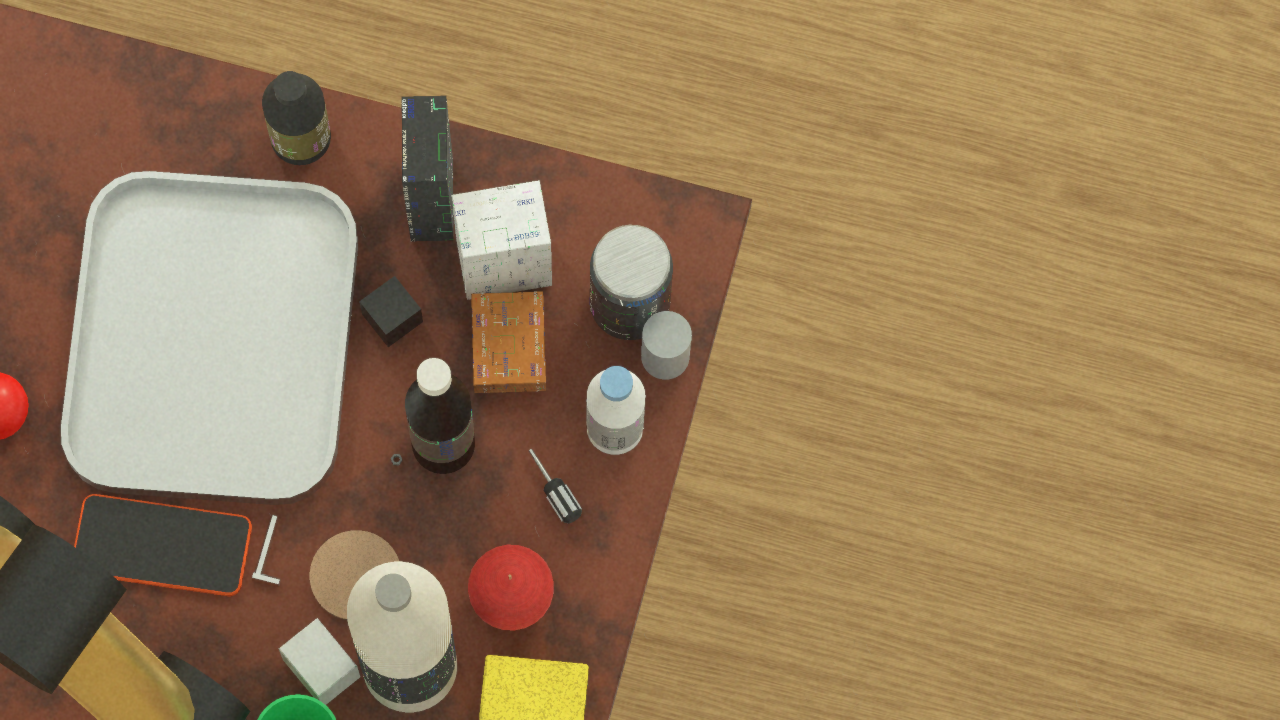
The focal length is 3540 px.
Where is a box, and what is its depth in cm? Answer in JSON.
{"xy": [503, 239], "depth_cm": 327.2}
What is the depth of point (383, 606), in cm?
298.9
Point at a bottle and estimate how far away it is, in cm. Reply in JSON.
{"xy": [615, 410], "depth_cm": 323.1}
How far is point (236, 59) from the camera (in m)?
4.33
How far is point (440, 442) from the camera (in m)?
3.23
